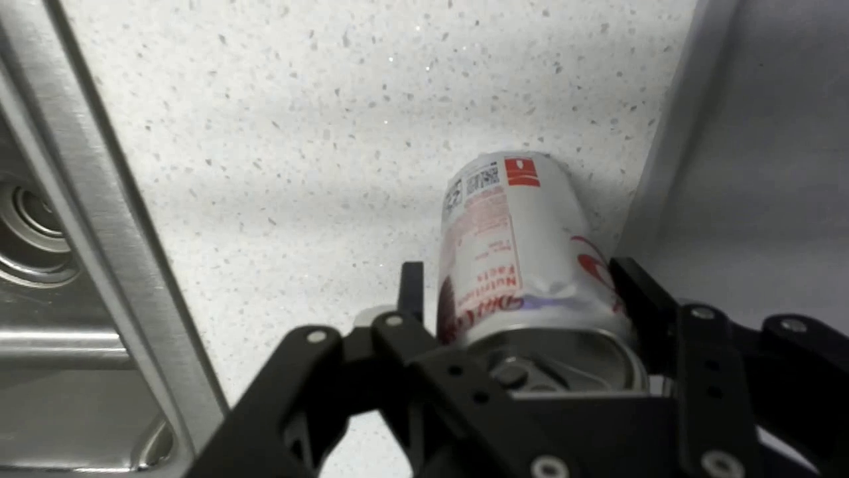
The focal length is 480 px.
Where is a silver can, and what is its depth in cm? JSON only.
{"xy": [532, 309], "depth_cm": 12.6}
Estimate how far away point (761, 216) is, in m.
0.21
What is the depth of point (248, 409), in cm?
9.0
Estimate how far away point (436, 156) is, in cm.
20.5
